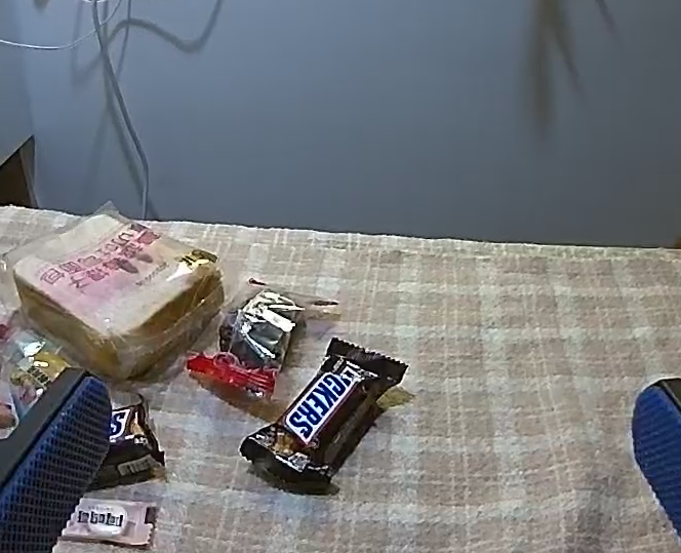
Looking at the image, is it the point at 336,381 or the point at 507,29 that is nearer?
the point at 336,381

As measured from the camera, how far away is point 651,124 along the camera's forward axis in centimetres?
75.1

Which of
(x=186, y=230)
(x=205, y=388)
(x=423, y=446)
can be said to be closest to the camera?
(x=423, y=446)

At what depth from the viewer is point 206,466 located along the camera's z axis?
0.893 ft

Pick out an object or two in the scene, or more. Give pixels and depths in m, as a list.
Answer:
- plaid-covered table (567, 372): 0.316 m

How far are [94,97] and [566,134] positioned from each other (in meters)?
0.637

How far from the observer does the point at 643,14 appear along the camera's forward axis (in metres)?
0.669

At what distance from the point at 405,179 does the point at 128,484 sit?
63.3cm

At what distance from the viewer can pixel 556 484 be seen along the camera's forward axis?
259 millimetres

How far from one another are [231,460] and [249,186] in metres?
0.616

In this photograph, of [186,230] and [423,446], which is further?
[186,230]

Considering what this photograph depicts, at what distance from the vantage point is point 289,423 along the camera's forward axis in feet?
0.894

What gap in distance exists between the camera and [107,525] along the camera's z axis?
0.783 ft

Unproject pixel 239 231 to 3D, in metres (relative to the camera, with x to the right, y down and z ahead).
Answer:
(-0.068, -0.030, 0.421)

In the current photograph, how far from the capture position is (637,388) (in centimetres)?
30.6

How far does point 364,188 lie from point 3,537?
785 mm

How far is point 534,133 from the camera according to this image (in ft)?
2.544

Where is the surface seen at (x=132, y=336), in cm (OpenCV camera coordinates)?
(-10.1, 3.1, 29.8)
